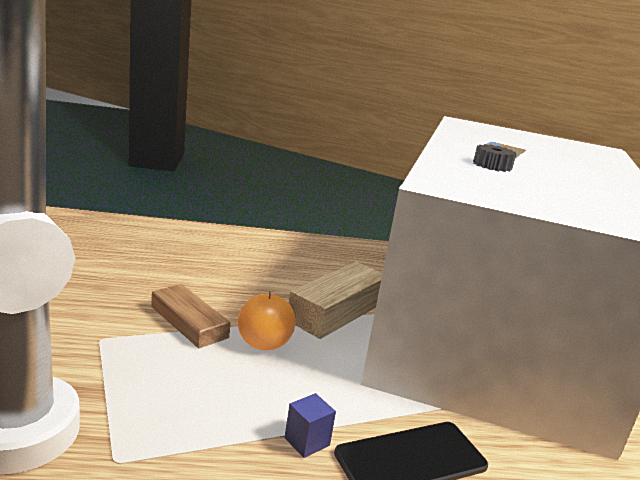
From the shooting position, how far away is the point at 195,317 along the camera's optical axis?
757 millimetres

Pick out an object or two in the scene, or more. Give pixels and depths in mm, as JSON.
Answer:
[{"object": "block", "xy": [335, 299], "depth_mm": 806}, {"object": "phone", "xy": [412, 455], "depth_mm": 611}]

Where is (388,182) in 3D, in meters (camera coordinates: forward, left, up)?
(4.059, -0.461, 0.387)

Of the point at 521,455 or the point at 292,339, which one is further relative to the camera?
the point at 292,339

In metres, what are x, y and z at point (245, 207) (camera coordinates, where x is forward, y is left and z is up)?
(3.270, 0.404, 0.176)

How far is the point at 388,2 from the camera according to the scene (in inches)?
151.07

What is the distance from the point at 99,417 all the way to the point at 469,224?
0.42 meters

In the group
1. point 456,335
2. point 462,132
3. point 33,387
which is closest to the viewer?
point 33,387

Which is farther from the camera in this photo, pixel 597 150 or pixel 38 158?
pixel 597 150

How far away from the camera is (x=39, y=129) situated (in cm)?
45.8

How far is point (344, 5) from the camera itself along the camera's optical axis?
396.3 centimetres

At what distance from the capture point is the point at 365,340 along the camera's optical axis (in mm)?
811

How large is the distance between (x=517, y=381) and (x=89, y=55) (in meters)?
5.11

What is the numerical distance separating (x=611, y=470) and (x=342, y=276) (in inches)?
16.09

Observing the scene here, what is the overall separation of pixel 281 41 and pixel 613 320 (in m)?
3.95

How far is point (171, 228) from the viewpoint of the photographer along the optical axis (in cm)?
106.7

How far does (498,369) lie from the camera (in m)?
0.66

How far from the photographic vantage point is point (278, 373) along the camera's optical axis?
71.8 cm
